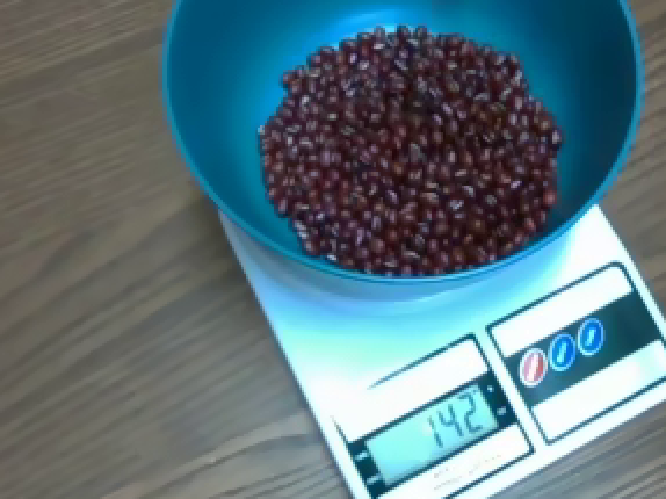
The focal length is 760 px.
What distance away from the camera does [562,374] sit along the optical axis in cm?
30.9

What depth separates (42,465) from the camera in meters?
0.332

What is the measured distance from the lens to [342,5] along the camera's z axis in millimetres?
341

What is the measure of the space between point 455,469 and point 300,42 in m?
0.195

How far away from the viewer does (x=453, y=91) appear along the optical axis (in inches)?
12.88

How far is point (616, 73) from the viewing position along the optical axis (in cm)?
27.6

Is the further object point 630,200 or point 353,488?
point 630,200

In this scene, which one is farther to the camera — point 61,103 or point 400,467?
point 61,103

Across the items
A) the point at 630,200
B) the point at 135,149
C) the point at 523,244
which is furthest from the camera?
the point at 135,149

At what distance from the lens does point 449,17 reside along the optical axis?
0.340 meters

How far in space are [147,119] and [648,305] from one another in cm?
25.5

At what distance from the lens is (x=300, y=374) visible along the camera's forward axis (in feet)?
1.038

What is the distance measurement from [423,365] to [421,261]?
45 millimetres

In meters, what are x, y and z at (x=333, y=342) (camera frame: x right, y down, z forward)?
(0.001, 0.039, 0.319)

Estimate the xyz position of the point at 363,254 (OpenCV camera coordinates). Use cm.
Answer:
(1.3, 0.2, 30.4)

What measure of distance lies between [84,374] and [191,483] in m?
0.069

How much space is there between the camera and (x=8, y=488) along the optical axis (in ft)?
1.083

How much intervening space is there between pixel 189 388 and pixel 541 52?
21.2 cm

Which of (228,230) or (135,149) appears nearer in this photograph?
(228,230)

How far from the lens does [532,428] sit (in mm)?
304

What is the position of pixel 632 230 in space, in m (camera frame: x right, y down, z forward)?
(0.144, -0.009, 0.348)

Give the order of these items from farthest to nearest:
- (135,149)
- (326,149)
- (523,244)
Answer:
(135,149) > (326,149) > (523,244)

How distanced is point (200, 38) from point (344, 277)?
110 mm
